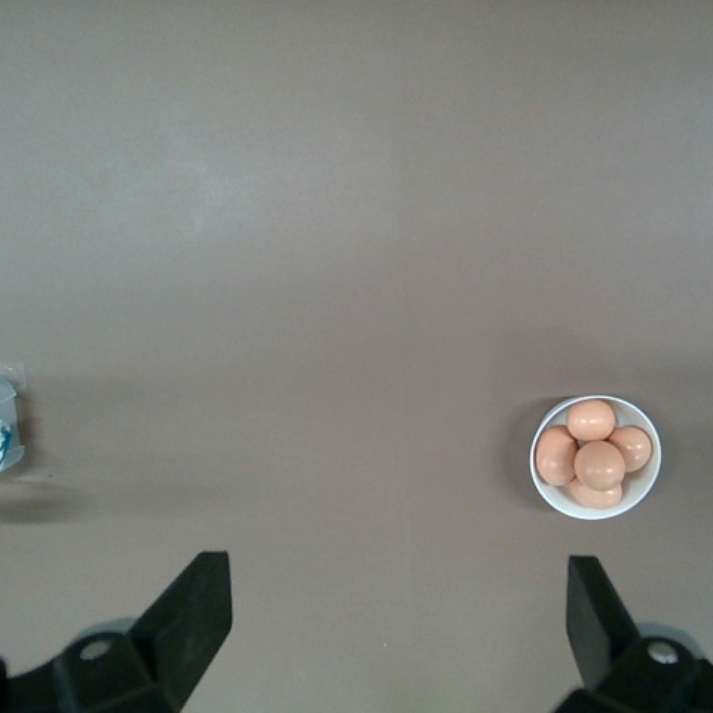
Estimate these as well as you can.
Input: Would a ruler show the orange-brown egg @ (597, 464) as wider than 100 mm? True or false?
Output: false
